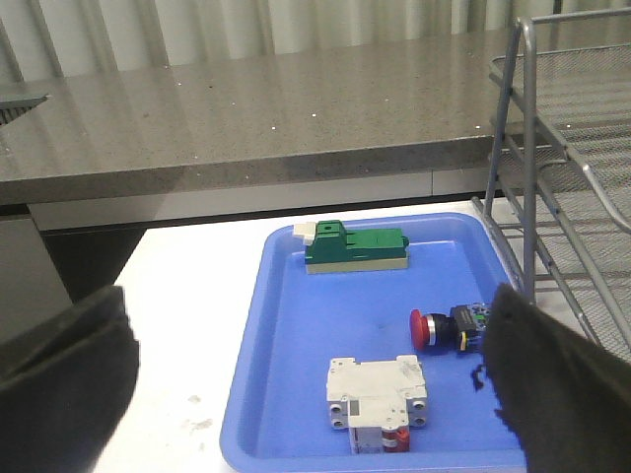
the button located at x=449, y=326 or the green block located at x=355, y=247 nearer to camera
It looks like the button is nearer.
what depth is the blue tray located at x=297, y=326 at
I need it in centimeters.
The camera is 49 centimeters from the blue tray located at x=297, y=326.
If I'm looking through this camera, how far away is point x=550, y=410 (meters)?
That's 0.08 meters.
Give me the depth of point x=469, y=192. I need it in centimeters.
Its depth is about 67 centimeters.
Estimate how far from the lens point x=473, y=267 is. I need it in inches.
21 inches, roughly.
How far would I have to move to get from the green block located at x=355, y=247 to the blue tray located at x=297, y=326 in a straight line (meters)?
About 0.11 meters.
